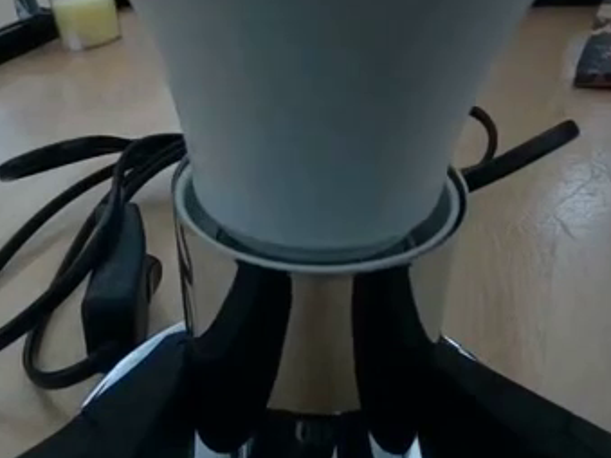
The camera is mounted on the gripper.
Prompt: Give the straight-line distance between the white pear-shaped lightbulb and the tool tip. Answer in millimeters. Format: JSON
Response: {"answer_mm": 69}

